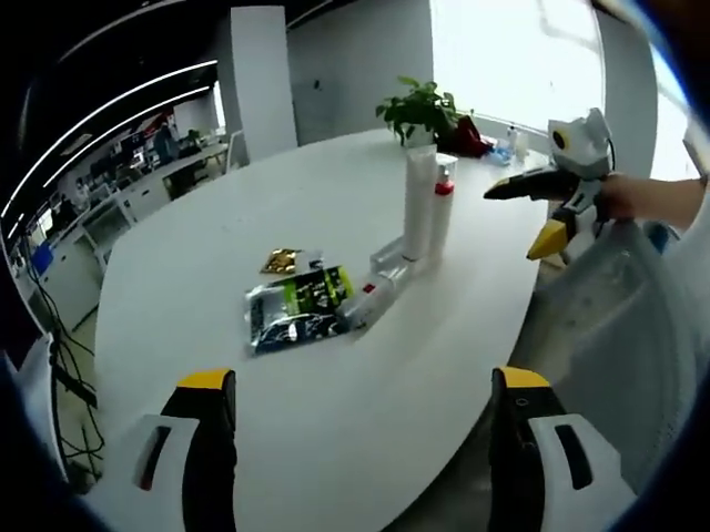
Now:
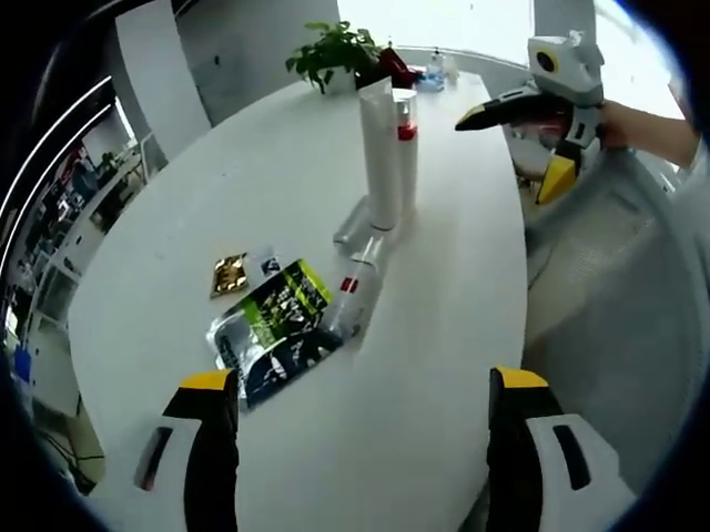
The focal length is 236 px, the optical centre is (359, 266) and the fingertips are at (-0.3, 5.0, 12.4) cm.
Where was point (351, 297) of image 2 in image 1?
[367, 297]
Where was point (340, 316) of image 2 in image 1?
[354, 306]
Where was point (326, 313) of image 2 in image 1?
[345, 303]
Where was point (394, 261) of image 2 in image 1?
[412, 286]
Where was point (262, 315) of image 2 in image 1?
[296, 293]
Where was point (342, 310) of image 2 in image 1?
[357, 303]
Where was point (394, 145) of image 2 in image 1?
[429, 197]
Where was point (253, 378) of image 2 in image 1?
[269, 333]
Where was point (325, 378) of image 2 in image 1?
[326, 351]
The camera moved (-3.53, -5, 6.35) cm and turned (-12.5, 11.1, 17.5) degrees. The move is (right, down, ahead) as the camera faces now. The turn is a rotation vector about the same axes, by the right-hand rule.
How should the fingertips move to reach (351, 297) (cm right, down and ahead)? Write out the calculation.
Same point in image 1: (367, 297)
Lens distortion: small
With the camera's turn undone = (367, 297) rotated by (12.5, -11.1, -17.5) degrees = (323, 249)
Disparity in y = 249 - 297 = -48 px
Pixels from centre = 249 - 266 = -17 px
Depth = (focal length * move down - pixels from centre * move ahead) / disparity = (236 * (-5) - (-17) * 6.35) / (-48) = (-1180 - (-107.95)) / (-48) = -1072.05 / (-48) = 22.3 cm
Right of the camera = (x - centre x) * depth / focal length = (351 - 359) * 22.3 / 236 = -0.8 cm
Down from the camera = (y - centre y) * depth / focal length = (297 - 266) * 22.3 / 236 = 2.9 cm
Offset = (right, down, depth) - fingertips = (-0.8, 2.9, 22.3) - (-0.3, 5.0, 12.4) = (-0.5, -2.1, 9.9) cm
Would the fingertips close on that exact spot? no
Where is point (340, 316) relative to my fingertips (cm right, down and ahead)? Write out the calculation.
Same point in image 1: (354, 306)
Lens distortion: small
With the camera's turn undone = (354, 306) rotated by (12.5, -11.1, -17.5) degrees = (313, 262)
Disparity in y = 262 - 316 = -54 px
Pixels from centre = 262 - 266 = -4 px
Depth = (focal length * move down - pixels from centre * move ahead) / disparity = (236 * (-5) - (-4) * 6.35) / (-54) = (-1180 - (-25.4)) / (-54) = -1154.6 / (-54) = 21.4 cm
Right of the camera = (x - centre x) * depth / focal length = (340 - 359) * 21.4 / 236 = -1.7 cm
Down from the camera = (y - centre y) * depth / focal length = (316 - 266) * 21.4 / 236 = 4.5 cm
Offset = (right, down, depth) - fingertips = (-1.7, 4.5, 21.4) - (-0.3, 5.0, 12.4) = (-1.4, -0.5, 9.0) cm
Would the fingertips close on that exact spot? no
